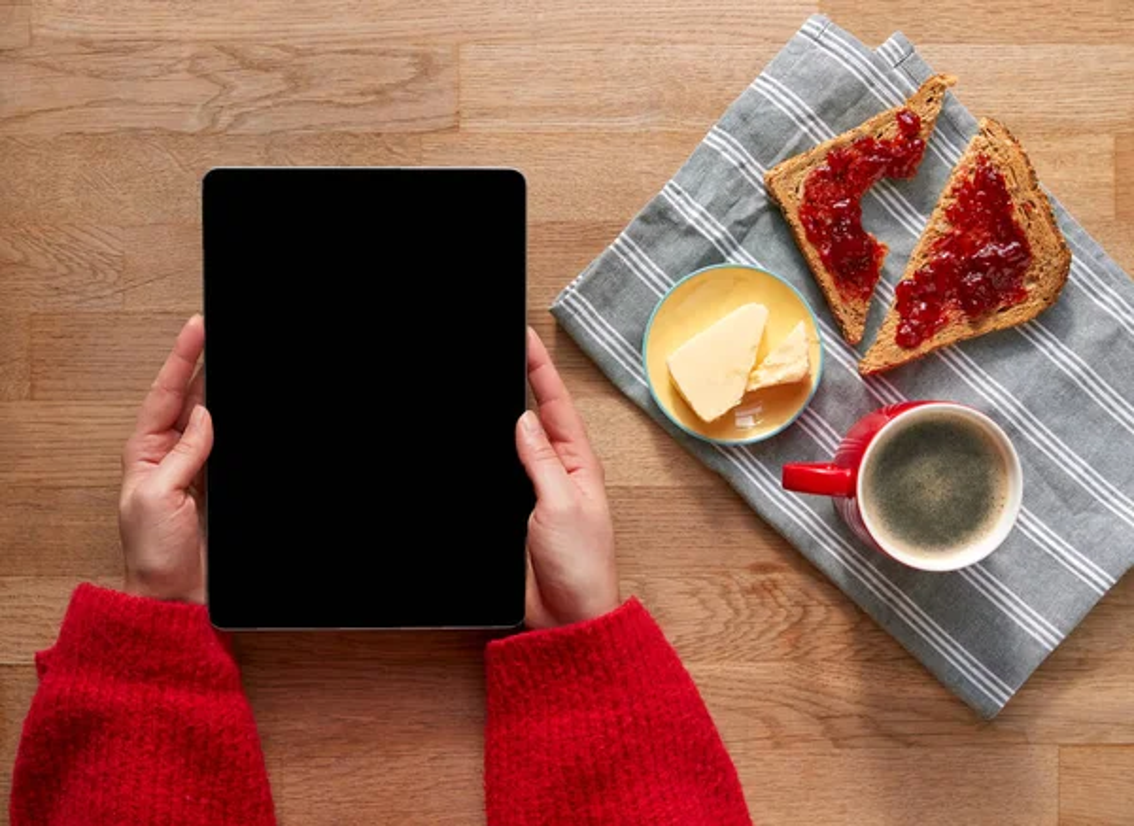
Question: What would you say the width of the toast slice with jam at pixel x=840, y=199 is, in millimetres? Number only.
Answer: 75

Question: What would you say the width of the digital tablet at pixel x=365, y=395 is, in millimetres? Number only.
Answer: 167

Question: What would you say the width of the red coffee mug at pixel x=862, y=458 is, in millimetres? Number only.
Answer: 83

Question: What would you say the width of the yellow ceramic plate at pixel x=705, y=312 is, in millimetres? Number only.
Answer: 99

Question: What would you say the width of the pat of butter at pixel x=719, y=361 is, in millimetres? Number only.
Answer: 39

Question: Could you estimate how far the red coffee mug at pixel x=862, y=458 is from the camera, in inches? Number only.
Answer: 34.8

